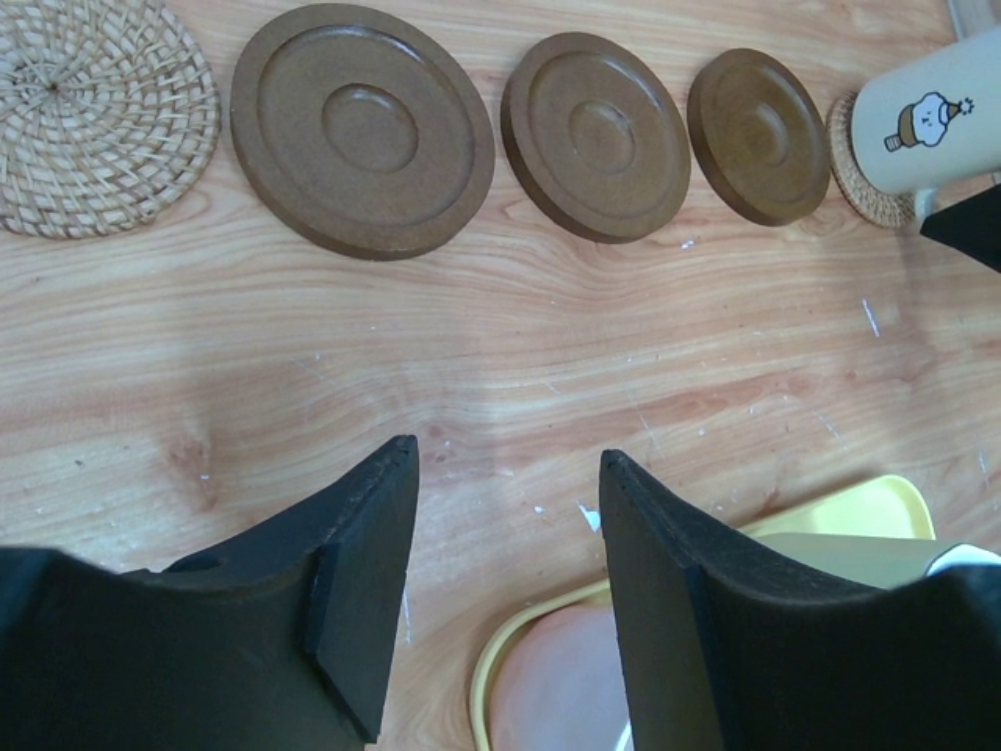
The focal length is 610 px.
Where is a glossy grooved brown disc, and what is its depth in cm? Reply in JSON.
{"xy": [363, 136], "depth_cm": 25.3}
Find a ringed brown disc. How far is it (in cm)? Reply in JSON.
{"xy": [756, 125], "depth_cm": 36.6}
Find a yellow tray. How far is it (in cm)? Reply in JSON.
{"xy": [884, 507], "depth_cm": 36.6}
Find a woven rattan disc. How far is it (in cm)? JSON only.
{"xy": [110, 94], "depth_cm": 21.6}
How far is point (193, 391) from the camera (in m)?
0.22
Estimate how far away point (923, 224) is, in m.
0.40
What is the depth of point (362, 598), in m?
0.10
